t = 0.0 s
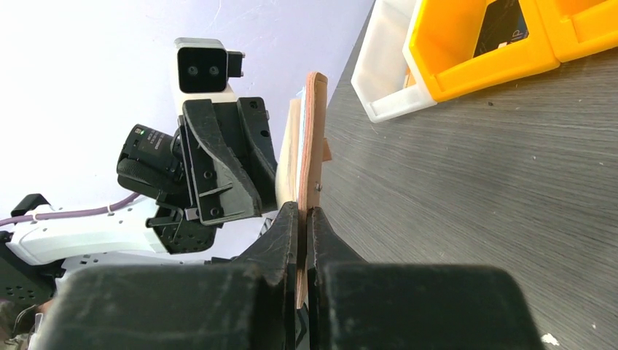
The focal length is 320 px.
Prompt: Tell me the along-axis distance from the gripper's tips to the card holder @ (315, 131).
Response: 10 mm

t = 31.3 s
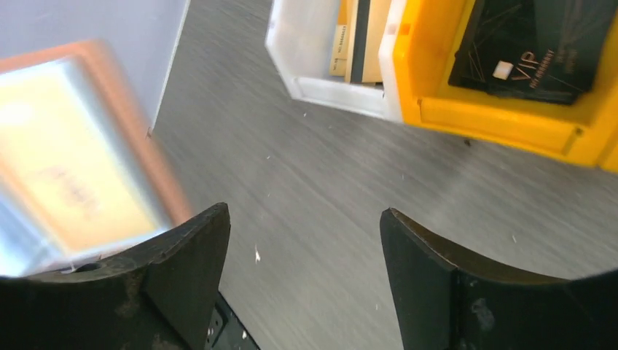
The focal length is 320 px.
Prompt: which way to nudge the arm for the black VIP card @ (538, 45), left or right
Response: right

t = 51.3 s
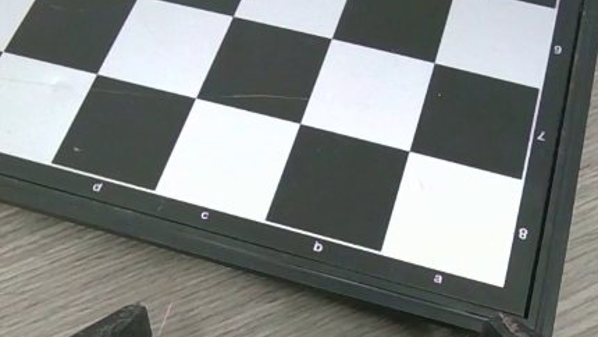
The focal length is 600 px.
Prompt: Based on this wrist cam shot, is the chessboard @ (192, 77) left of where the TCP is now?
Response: yes

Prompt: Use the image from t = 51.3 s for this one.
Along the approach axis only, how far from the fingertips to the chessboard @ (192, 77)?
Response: 92 mm

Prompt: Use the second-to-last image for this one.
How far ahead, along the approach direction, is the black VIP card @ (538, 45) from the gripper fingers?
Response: 118 mm

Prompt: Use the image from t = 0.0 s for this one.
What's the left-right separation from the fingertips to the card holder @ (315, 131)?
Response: 5 mm right

